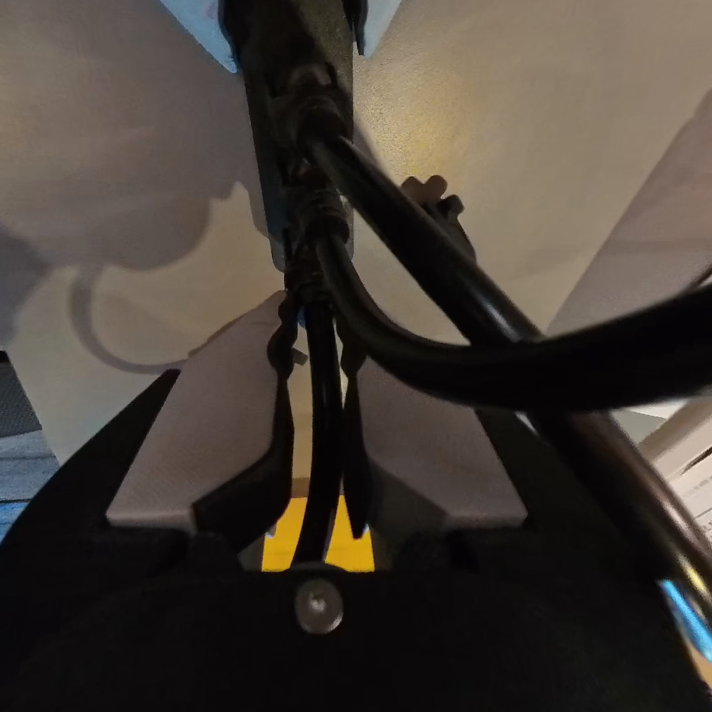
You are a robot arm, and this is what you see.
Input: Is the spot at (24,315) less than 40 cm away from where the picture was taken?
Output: yes
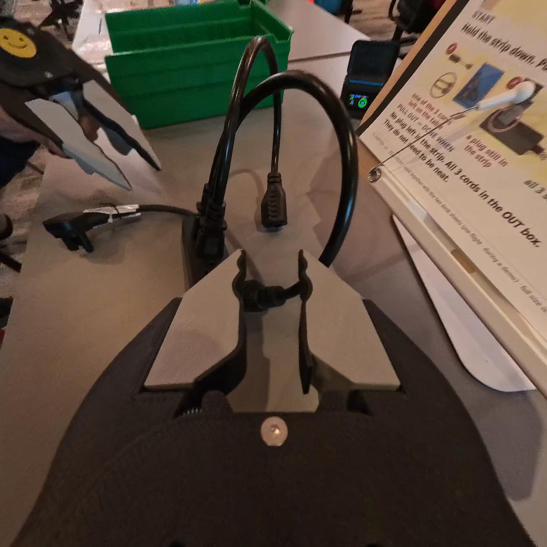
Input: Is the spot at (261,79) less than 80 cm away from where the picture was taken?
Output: yes
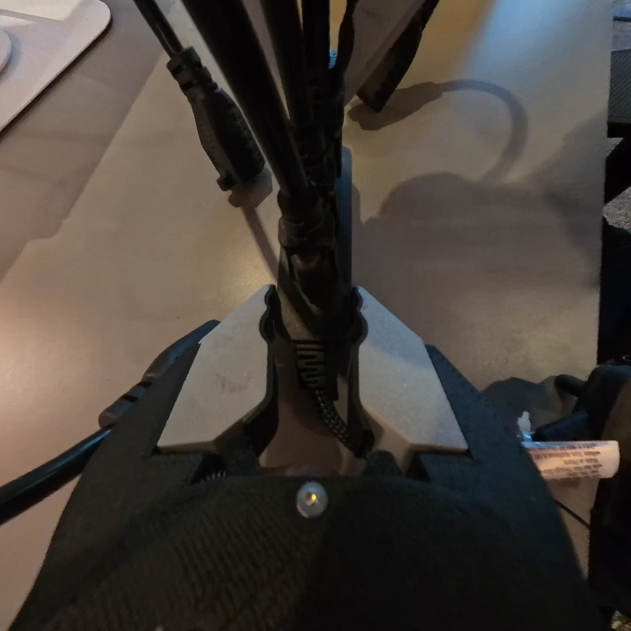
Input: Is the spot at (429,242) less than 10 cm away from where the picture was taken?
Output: no
